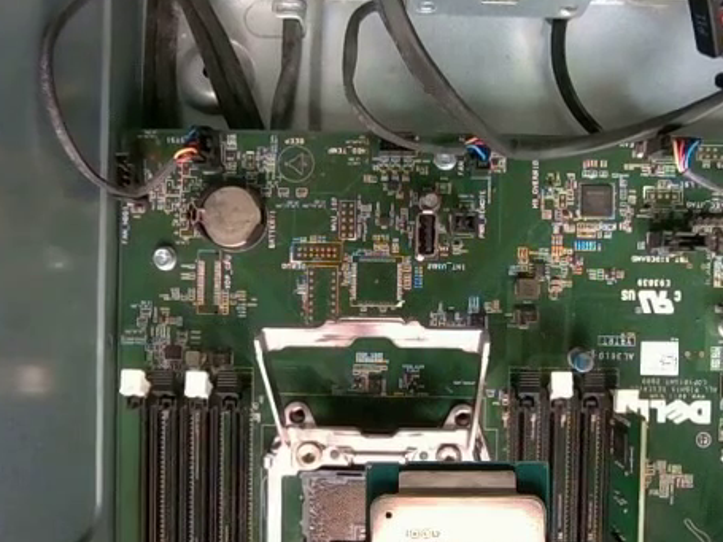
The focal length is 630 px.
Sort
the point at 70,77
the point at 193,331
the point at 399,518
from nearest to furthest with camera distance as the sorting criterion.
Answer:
the point at 399,518 < the point at 70,77 < the point at 193,331

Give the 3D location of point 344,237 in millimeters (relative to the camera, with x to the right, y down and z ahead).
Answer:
(-6, -11, 215)

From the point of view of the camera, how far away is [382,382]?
0.212 meters

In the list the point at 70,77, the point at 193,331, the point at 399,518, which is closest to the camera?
the point at 399,518

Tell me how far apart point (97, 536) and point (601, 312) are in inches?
7.22

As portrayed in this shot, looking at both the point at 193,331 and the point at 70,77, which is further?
the point at 193,331

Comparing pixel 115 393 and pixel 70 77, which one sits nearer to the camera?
pixel 70 77

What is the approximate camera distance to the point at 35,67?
0.180 m

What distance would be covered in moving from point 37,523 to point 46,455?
0.061ft

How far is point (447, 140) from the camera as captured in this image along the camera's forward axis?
213 mm

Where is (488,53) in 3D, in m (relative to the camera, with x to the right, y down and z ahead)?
(0.046, -0.078, 0.225)

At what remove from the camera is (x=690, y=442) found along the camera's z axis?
0.202 metres

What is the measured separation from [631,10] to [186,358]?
0.659 feet

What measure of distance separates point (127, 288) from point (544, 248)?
142mm

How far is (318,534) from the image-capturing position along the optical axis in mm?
210

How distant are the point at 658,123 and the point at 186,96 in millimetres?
166

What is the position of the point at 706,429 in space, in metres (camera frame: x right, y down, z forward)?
(0.117, 0.054, 0.202)

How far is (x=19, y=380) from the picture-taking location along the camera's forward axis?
0.567 ft

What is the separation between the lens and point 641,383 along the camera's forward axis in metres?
0.204

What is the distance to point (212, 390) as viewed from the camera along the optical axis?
211 millimetres

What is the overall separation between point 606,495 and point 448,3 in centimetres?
15.8

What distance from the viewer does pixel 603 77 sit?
0.731 ft

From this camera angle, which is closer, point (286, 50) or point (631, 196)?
point (631, 196)
